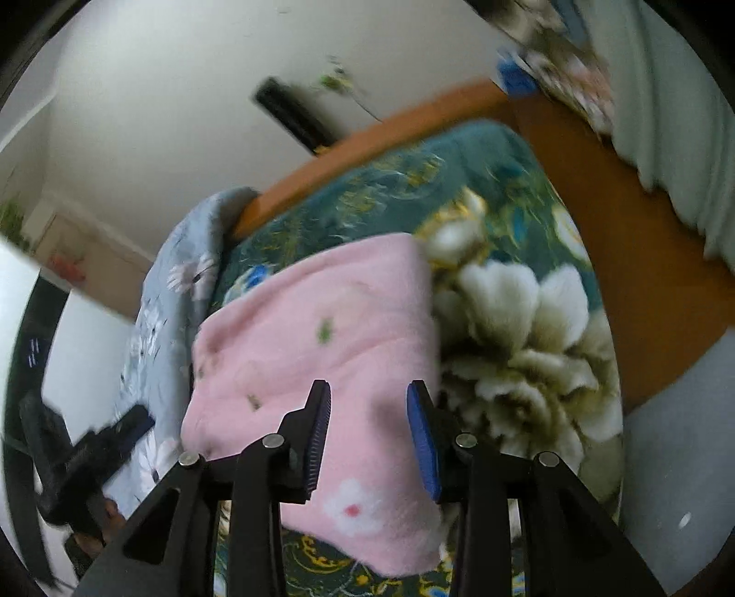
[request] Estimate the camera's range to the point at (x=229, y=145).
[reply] It's about 130.6 centimetres away.
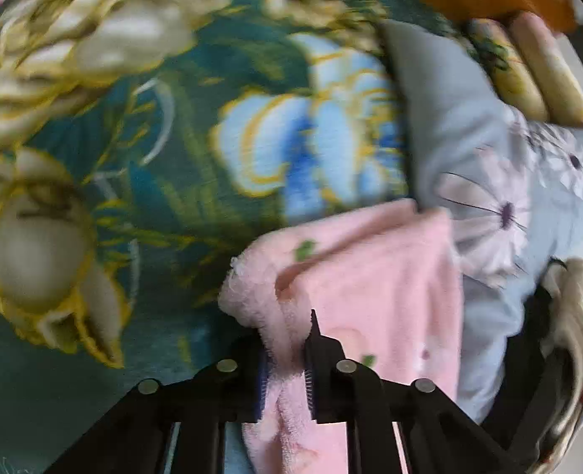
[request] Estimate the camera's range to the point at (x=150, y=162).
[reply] It's about 11.7 centimetres away.
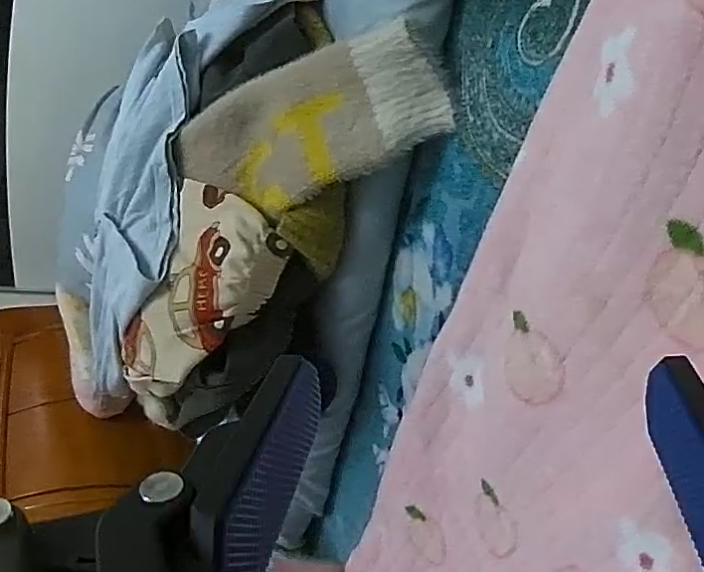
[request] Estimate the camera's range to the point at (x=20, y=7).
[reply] It's about 132.9 centimetres away.
